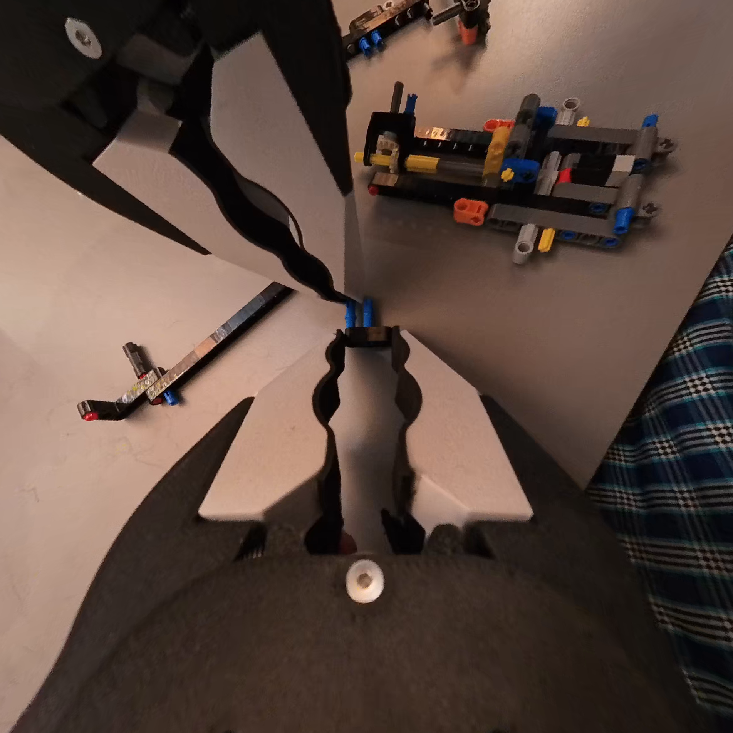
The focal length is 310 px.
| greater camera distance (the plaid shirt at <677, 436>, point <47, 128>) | The plaid shirt at <677, 436> |
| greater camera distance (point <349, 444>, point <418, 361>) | Point <349, 444> |
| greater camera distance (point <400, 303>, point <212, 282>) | Point <212, 282> |
